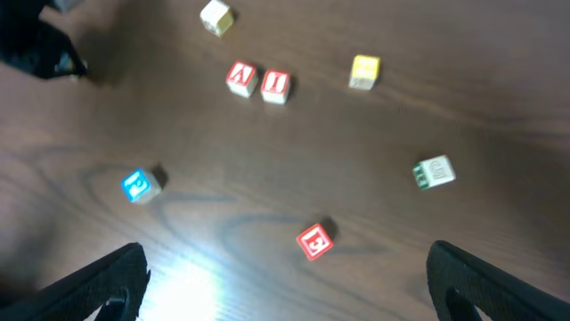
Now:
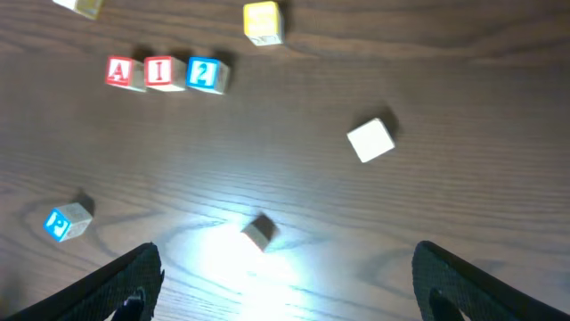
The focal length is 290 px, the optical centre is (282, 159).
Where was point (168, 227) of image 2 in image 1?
[236, 213]
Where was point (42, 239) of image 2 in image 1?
[98, 200]
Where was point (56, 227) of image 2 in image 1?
[133, 187]
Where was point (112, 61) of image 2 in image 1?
[237, 64]
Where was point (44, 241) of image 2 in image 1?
[101, 202]
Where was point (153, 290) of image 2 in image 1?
on the gripper
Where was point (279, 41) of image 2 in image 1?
[370, 88]
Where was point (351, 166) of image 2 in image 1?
[412, 191]
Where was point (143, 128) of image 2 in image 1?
[237, 125]
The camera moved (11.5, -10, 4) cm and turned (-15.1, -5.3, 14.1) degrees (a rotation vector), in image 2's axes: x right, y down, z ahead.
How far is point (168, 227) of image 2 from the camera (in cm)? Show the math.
In image 1: (236, 213)
Lens distortion: small
With the camera's turn undone = (236, 213) rotated by (15.1, 5.3, -14.1) degrees = (268, 143)
Disparity in x = 268 - 168 = 100 px
Pixels from centre = 268 - 282 = -14 px
Depth = (focal length * move right - pixels from centre * move ahead) / disparity = (290 * 11.5 - (-14) * 4) / 100 = (3335 - (-56)) / 100 = 3391 / 100 = 33.9 cm
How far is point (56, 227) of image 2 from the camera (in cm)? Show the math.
In image 1: (133, 187)
Lens distortion: small
With the camera's turn undone = (133, 187) rotated by (15.1, 5.3, -14.1) degrees = (168, 142)
Disparity in x = 168 - 56 = 112 px
Pixels from centre = 168 - 282 = -114 px
Depth = (focal length * move right - pixels from centre * move ahead) / disparity = (290 * 11.5 - (-114) * 4) / 112 = (3335 - (-456)) / 112 = 3791 / 112 = 33.8 cm
